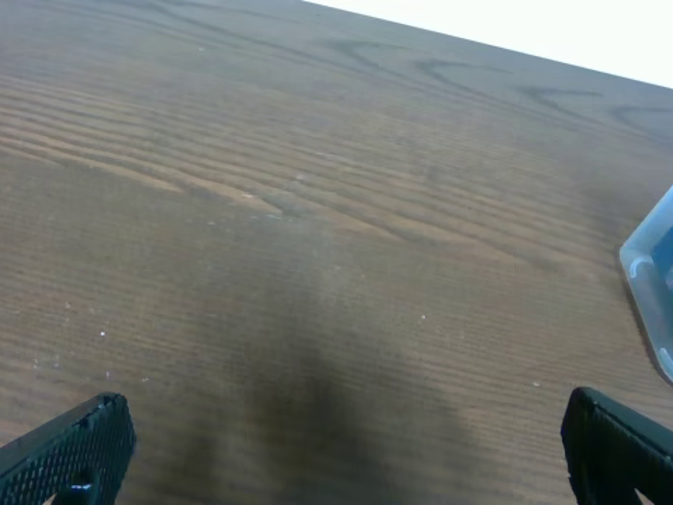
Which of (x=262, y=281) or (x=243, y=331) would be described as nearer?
(x=243, y=331)

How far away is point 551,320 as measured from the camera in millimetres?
259

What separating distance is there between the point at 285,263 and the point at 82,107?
193mm

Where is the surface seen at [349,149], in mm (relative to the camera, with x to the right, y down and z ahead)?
(10, -75, 334)

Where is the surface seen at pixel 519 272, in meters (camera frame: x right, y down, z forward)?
(0.113, 0.013, 0.280)

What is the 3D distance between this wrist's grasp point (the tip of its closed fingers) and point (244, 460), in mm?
107

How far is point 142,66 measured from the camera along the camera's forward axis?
1.188 feet

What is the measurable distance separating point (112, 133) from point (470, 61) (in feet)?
1.176

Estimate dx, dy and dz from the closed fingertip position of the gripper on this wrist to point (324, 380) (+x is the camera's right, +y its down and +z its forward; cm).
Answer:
(-0.5, 2.6, 11.6)

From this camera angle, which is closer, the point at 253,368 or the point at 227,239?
the point at 253,368

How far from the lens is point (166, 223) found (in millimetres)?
258

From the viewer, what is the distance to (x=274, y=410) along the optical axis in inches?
7.80

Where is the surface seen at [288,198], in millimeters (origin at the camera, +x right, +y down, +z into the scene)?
(-30, -34, 288)

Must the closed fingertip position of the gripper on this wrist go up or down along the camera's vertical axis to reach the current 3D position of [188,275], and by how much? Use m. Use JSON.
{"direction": "up", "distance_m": 0.022}

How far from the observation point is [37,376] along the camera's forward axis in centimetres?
19.0

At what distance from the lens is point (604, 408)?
79 millimetres

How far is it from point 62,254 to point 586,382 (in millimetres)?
279

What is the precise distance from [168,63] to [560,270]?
13.20 inches

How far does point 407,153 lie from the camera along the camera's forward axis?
344mm

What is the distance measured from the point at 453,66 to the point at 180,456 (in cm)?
42.7

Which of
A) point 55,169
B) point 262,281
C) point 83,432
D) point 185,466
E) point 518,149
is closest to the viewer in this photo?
point 83,432

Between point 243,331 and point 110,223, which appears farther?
point 110,223

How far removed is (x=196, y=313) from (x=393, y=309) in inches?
3.99

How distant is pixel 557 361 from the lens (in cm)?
24.1

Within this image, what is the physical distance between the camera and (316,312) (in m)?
0.236

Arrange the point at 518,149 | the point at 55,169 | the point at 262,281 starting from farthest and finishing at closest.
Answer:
1. the point at 518,149
2. the point at 55,169
3. the point at 262,281

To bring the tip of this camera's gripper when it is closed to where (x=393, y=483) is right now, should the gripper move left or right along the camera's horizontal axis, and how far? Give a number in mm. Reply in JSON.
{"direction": "right", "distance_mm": 24}
